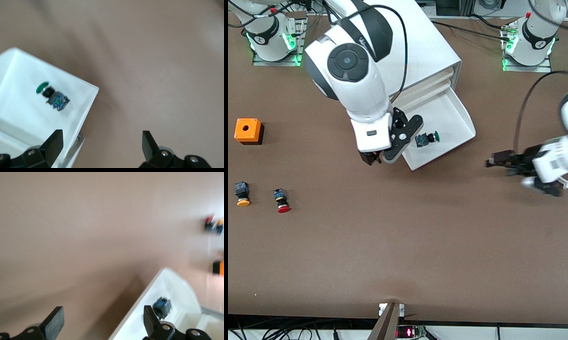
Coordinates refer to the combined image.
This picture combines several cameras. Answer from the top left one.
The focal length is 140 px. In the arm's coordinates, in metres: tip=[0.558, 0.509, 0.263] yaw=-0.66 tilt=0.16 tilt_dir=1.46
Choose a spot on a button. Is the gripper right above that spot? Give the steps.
Button: pixel (53, 96)
Going straight down, the gripper lands at: (115, 105)
Offset right in the image: about -0.148 m
Offset up in the image: about 0.036 m
Image right, in the arm's axes = (cos(yaw), sin(yaw)) = (cos(-0.66), sin(-0.66)) = (0.790, -0.613)
Image up, in the arm's axes = (-sin(yaw), cos(yaw)) = (0.613, 0.790)
Move = offset right * image right + offset up * image up = -0.148 * (0.790, -0.613) + 0.036 * (0.613, 0.790) = (-0.095, 0.119) m
Goal = tip + move = (0.558, 0.509) + (-0.095, 0.119) = (0.463, 0.628) m
Distance to move = sqrt((-0.095)^2 + 0.119^2) = 0.152 m
Lined up (within 0.02 m)? 0.152 >= 0.02, so no
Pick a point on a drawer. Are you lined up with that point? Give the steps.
Drawer: pixel (21, 108)
Going straight down, the gripper lands at: (115, 105)
Offset right in the image: about -0.254 m
Offset up in the image: about 0.000 m
Image right, in the arm's axes = (cos(yaw), sin(yaw)) = (cos(-0.66), sin(-0.66)) = (0.790, -0.613)
Image up, in the arm's axes = (-sin(yaw), cos(yaw)) = (0.613, 0.790)
Move = offset right * image right + offset up * image up = -0.254 * (0.790, -0.613) + 0.000 * (0.613, 0.790) = (-0.201, 0.156) m
Goal = tip + move = (0.558, 0.509) + (-0.201, 0.156) = (0.357, 0.665) m
Distance to move = sqrt((-0.201)^2 + 0.156^2) = 0.254 m
Lined up (within 0.02 m)? 0.254 >= 0.02, so no
